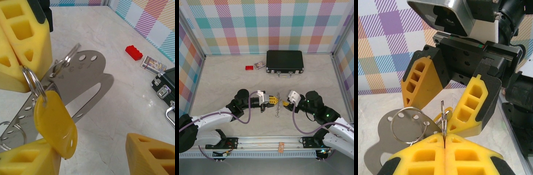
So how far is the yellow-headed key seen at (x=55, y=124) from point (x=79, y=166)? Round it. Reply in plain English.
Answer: Roughly 24 cm.
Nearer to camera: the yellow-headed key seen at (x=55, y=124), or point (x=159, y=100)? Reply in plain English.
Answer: Closer: the yellow-headed key seen at (x=55, y=124)
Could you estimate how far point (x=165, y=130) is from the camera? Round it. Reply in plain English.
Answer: Maybe 37 cm.
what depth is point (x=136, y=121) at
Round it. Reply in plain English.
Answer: Estimated at 37 cm.
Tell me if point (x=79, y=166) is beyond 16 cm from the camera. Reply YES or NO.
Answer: YES.
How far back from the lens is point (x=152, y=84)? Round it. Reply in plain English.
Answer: Estimated at 45 cm.
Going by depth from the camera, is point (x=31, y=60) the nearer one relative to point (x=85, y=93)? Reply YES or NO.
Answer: YES.
